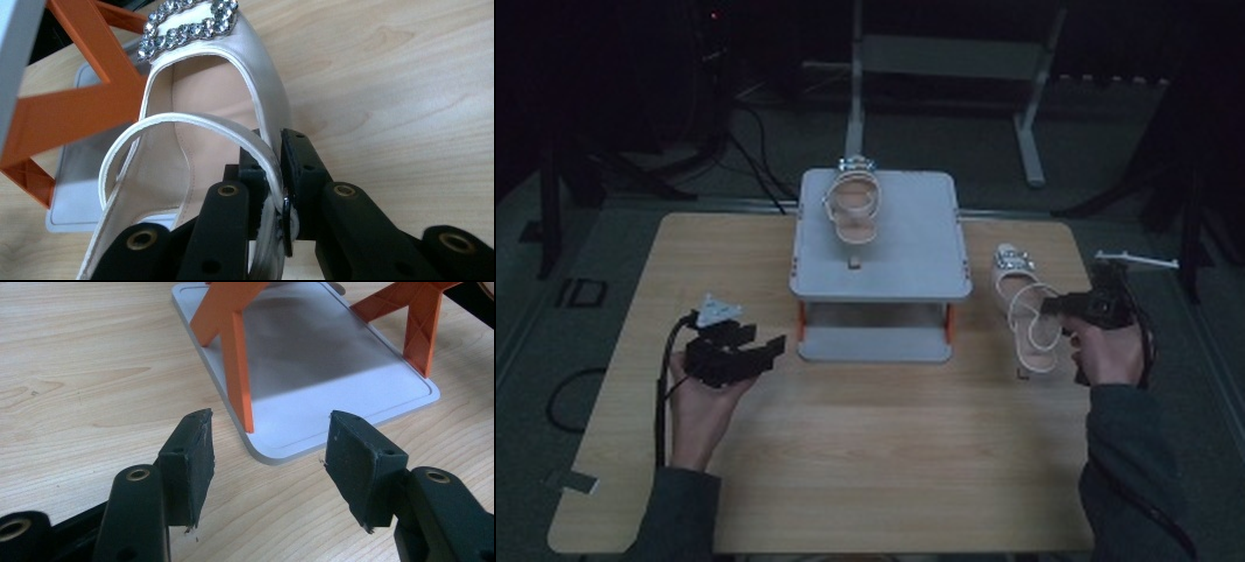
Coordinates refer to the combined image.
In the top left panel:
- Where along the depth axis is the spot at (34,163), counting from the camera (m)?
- Close to 0.331 m.
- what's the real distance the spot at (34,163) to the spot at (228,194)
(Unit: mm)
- Close to 377 mm.
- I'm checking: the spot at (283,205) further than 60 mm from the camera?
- yes
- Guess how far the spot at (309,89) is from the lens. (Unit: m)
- It's roughly 0.238 m from the lens.
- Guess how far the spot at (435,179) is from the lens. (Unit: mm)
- About 178 mm from the camera.
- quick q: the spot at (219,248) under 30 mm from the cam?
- no
